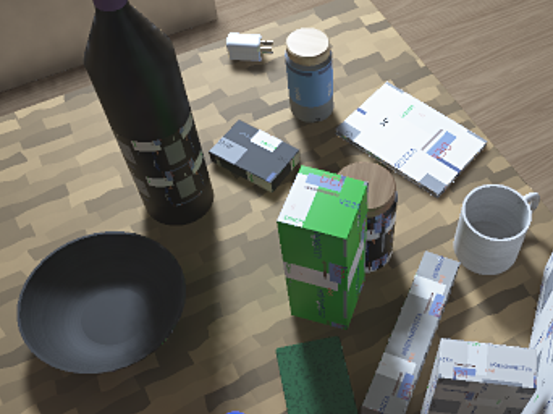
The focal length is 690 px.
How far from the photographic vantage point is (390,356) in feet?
2.411

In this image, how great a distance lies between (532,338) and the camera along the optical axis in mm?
754

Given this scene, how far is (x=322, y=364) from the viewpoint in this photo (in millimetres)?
746

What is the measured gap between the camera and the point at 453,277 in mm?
787

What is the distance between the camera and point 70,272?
2.807 feet

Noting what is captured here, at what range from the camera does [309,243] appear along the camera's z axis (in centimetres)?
67.6

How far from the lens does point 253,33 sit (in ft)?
3.655

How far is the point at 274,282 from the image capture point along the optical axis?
2.785 ft

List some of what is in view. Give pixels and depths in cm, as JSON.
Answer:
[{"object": "bowl", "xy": [101, 303], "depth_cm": 84.7}, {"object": "book", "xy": [411, 139], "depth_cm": 95.5}, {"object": "jar", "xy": [309, 75], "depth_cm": 92.3}]
